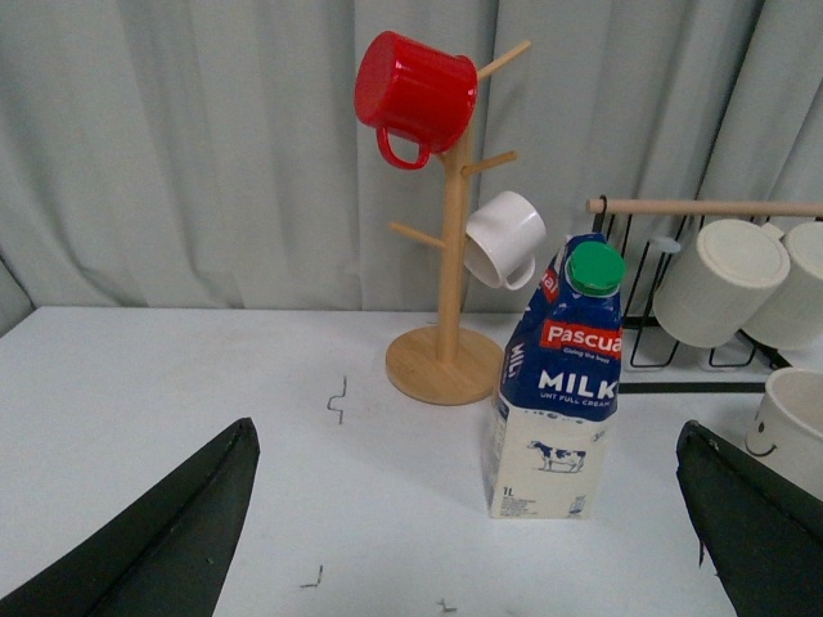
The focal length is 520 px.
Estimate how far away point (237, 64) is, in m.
0.451
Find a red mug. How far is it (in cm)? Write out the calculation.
Location: (416, 90)
Endpoints: (391, 162), (430, 48)
Size in pixels = sqrt((430 - 391)^2 + (162 - 48)^2) = 120 px
Physical size: about 8.3 cm
Depth = focal length * physical size / size in pixels = 520 * 8.3 / 120 = 36.0 cm
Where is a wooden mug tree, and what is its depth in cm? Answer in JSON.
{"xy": [444, 363], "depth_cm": 52.9}
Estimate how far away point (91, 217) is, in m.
0.551
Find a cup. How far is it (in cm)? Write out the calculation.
Location: (504, 232)
Endpoints: (489, 286), (516, 194)
Size in pixels = sqrt((516 - 489)^2 + (286 - 194)^2) = 96 px
Physical size: about 9.1 cm
Depth = focal length * physical size / size in pixels = 520 * 9.1 / 96 = 49.3 cm
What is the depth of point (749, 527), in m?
0.081
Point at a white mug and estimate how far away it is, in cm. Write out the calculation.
Location: (733, 266)
Endpoints: (672, 336), (768, 225)
Size in pixels = sqrt((768 - 672)^2 + (336 - 225)^2) = 147 px
Physical size: about 12.7 cm
Depth = focal length * physical size / size in pixels = 520 * 12.7 / 147 = 44.9 cm
